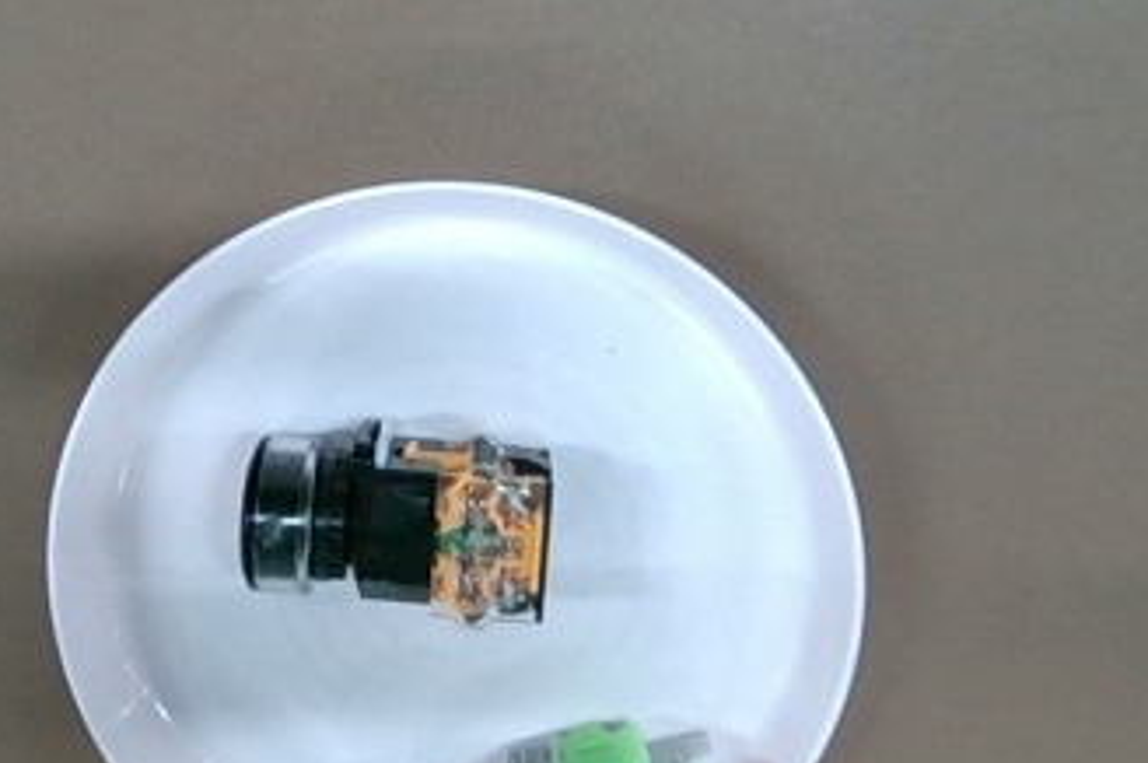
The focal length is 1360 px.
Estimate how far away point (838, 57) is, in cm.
29.3
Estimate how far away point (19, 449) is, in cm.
32.4
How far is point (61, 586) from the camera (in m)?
0.312
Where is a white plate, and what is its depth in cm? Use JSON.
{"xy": [260, 719], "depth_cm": 33.1}
